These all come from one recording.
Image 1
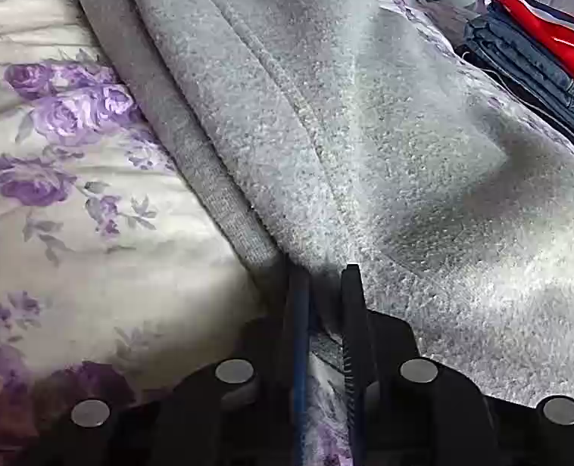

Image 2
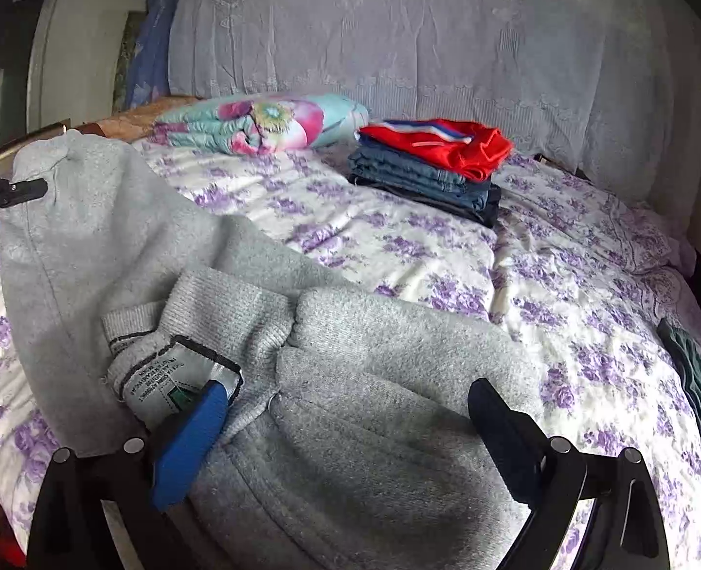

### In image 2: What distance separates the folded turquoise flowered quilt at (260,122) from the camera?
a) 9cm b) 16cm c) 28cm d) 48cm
d

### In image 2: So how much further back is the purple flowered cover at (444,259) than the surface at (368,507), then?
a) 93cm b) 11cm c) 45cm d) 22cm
d

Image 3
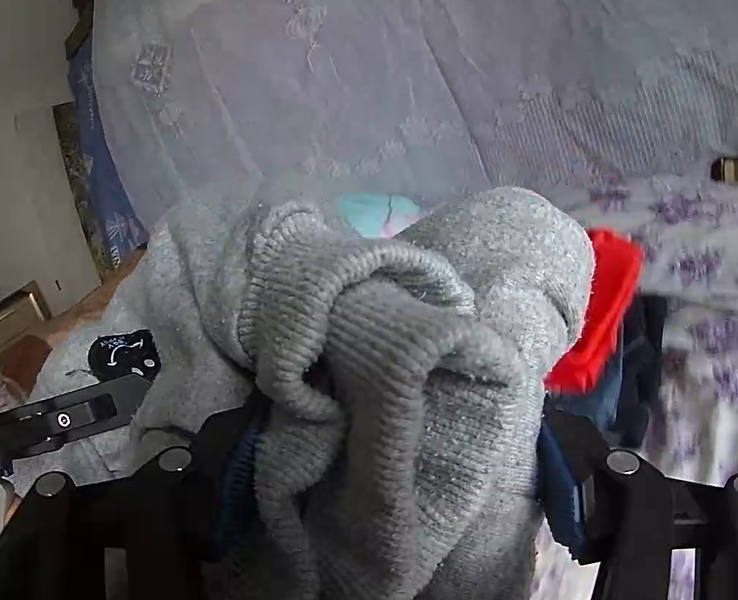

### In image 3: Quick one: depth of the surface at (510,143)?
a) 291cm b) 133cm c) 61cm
c

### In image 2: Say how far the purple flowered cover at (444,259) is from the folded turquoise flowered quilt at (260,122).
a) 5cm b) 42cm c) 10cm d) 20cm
b

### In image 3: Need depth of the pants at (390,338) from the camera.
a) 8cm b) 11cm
a

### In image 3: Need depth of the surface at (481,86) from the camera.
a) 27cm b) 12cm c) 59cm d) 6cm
c

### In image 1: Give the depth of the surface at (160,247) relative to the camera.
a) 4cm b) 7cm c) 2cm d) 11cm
d

